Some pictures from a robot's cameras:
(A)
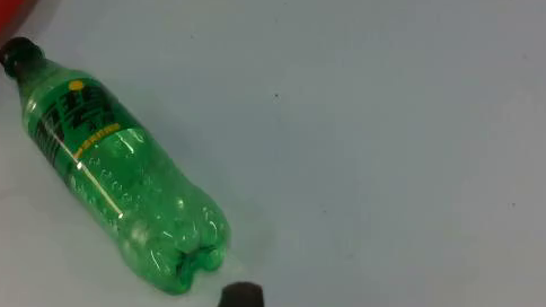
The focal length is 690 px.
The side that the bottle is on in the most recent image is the left.
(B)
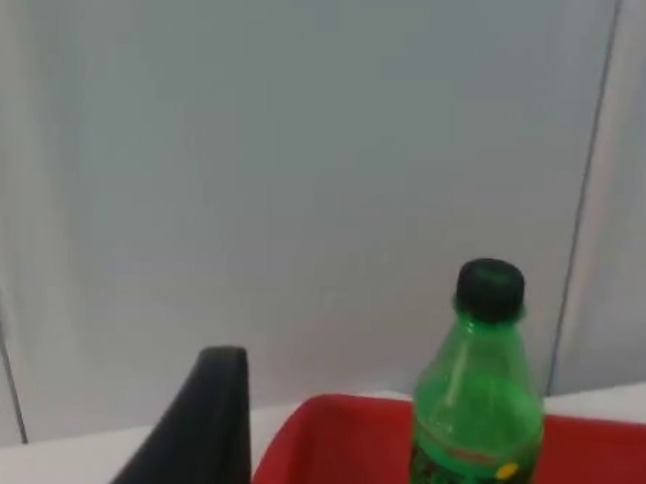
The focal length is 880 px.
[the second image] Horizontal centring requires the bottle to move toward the left.
